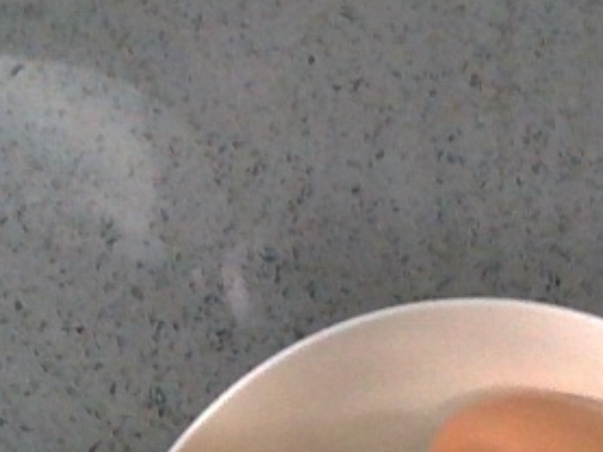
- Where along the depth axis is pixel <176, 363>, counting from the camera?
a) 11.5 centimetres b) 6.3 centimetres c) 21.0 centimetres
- c)
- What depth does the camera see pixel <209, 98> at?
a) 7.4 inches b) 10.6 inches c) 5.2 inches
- b)
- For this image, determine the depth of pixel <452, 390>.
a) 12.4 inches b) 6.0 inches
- b)
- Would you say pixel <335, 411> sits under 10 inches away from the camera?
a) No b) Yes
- b)
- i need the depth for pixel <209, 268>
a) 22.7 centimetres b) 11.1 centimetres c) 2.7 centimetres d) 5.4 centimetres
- a)
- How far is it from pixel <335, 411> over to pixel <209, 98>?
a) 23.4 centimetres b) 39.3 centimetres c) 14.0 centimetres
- c)
